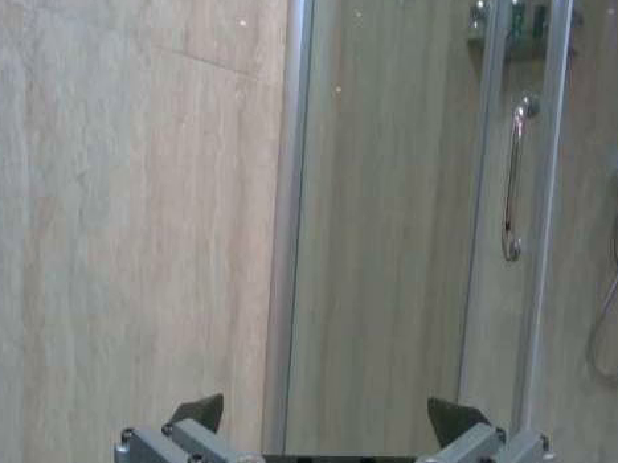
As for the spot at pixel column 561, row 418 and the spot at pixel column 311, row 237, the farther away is the spot at pixel column 561, row 418.
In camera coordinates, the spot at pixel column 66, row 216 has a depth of 58.7 cm.
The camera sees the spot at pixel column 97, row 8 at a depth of 60.1 cm.
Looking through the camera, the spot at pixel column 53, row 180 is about 57.6 cm away.
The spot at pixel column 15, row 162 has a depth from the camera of 54.6 cm.
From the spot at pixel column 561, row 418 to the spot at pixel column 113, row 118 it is 119.8 cm.
